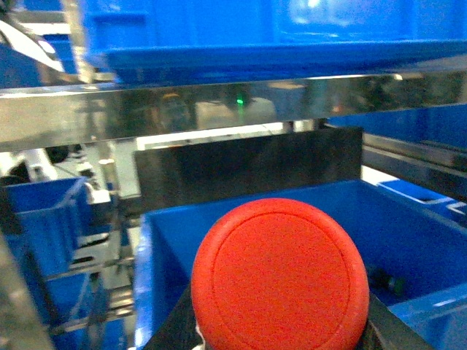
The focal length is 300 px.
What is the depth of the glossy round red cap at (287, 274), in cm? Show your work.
Real size: about 4.0 cm
Edge pixels: (192, 274), (366, 274)
Apparent size = 366 - 192 = 174 px
Depth = focal length * real size / apparent size = 300 * 4.0 / 174 = 6.9 cm
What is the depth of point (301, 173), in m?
0.61
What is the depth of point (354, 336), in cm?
6.4
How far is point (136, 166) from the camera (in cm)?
51.9
